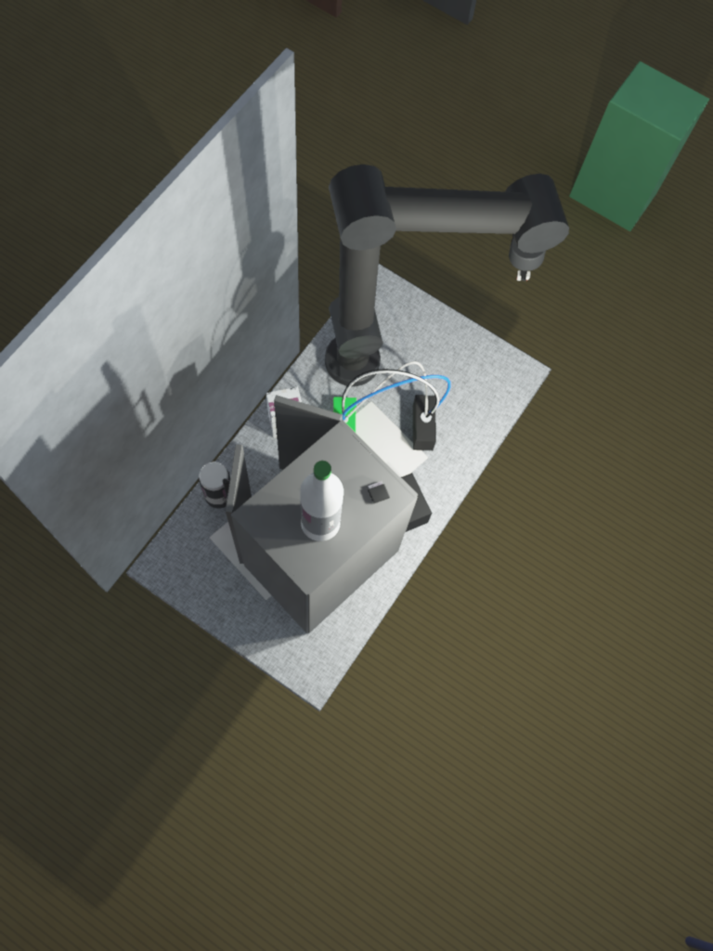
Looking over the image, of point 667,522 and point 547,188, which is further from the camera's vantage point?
point 667,522

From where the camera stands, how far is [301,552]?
70.41 inches

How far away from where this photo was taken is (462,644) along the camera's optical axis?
298.9 cm

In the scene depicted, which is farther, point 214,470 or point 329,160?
point 329,160

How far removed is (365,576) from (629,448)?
1.511m

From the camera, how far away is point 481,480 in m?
3.186

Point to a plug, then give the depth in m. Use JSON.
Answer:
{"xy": [378, 492], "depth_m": 1.827}

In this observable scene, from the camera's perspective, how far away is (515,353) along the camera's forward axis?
7.939ft

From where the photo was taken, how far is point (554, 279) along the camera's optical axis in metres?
3.478

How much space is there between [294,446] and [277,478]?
0.273 m

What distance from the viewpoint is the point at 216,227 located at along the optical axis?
2.177m

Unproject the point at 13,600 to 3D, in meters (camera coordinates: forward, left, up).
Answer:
(2.967, 1.101, -0.401)

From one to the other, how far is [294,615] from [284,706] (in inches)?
35.80

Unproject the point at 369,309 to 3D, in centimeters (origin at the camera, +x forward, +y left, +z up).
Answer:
(207.4, -2.8, 37.2)

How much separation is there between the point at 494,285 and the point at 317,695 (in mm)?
1916

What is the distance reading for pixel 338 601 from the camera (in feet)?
6.890

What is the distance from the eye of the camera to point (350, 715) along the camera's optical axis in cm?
289.5

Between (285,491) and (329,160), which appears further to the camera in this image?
(329,160)
